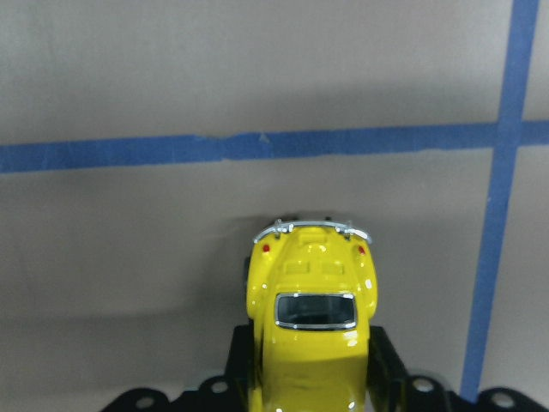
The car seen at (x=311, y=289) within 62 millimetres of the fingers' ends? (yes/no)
Yes.
